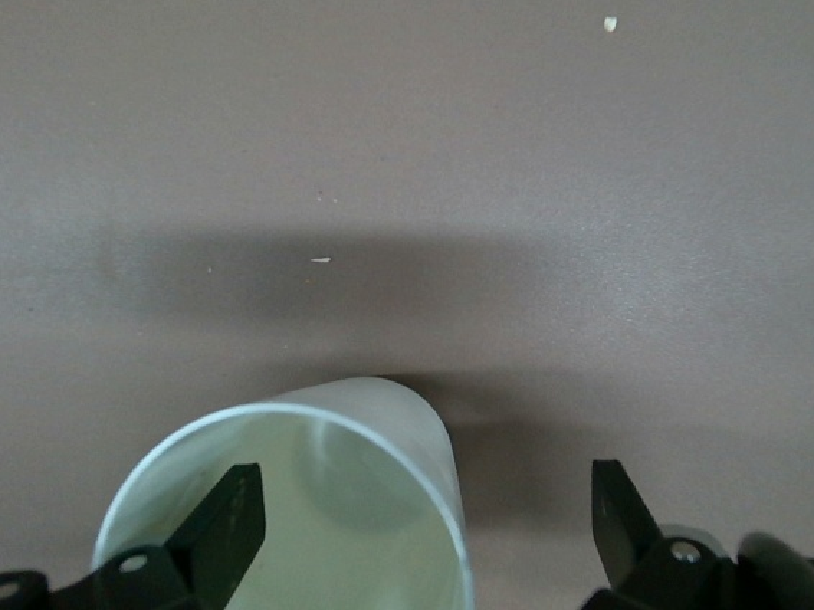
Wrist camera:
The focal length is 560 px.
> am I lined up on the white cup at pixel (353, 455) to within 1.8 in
yes
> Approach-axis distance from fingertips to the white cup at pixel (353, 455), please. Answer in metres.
0.023
